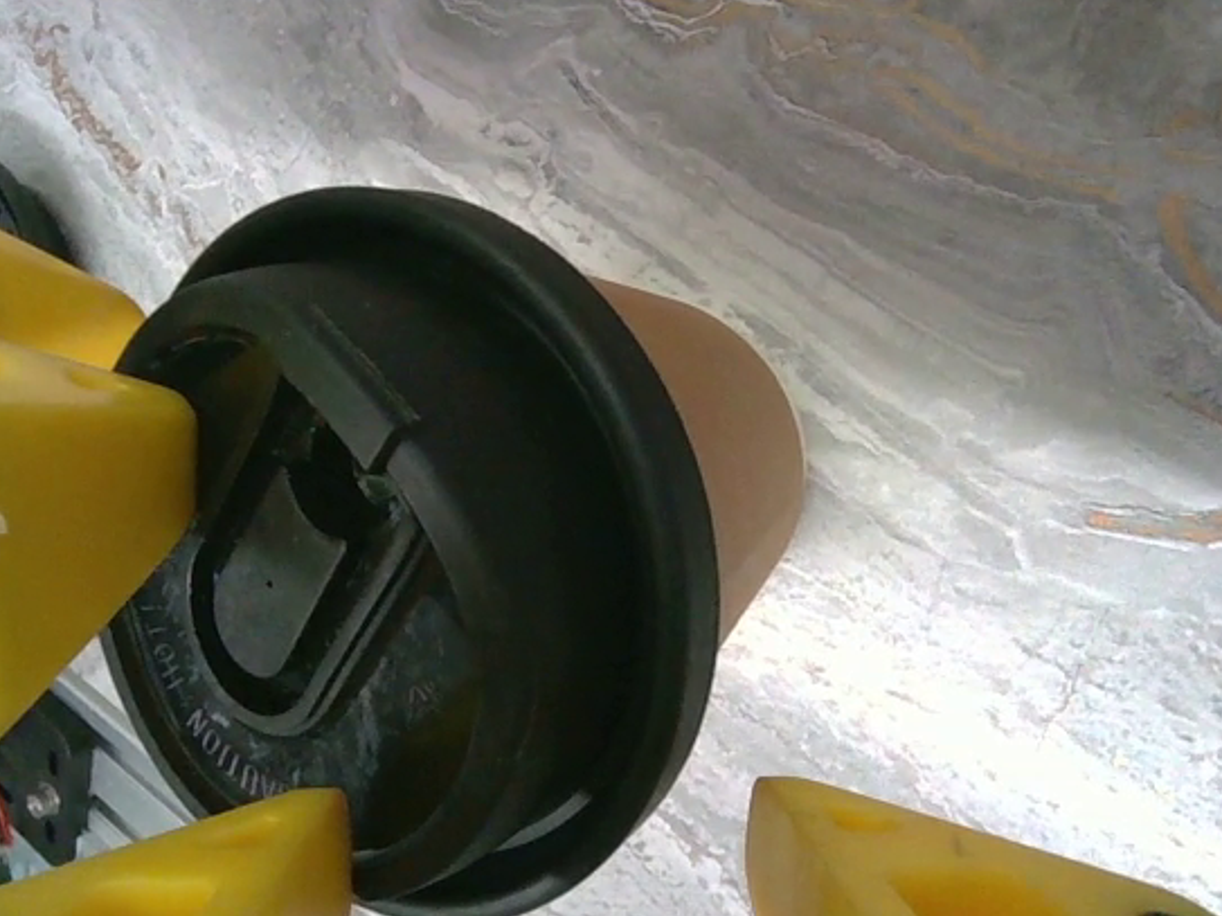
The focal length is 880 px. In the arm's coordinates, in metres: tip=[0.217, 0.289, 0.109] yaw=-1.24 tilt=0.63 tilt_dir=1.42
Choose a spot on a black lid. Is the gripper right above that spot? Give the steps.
Black lid: at (433, 604)
Spot straight below the gripper: (553, 826)
Offset right in the picture ≈ -0.006 m
Offset up in the picture ≈ 0.026 m
Picture right, in the arm's axes = (cos(yaw), sin(yaw)) = (cos(-1.24), sin(-1.24)) = (0.325, -0.946)
Picture up, in the arm's axes = (-sin(yaw), cos(yaw)) = (0.946, 0.325)
Move = offset right * picture right + offset up * picture up = -0.006 * (0.325, -0.946) + 0.026 * (0.946, 0.325) = (0.023, 0.014) m
Goal = tip + move = (0.217, 0.289) + (0.023, 0.014) = (0.240, 0.303) m
Distance to move = sqrt(0.023^2 + 0.014^2) = 0.027 m
Lined up (within 0.02 m)? 0.027 >= 0.02, so no
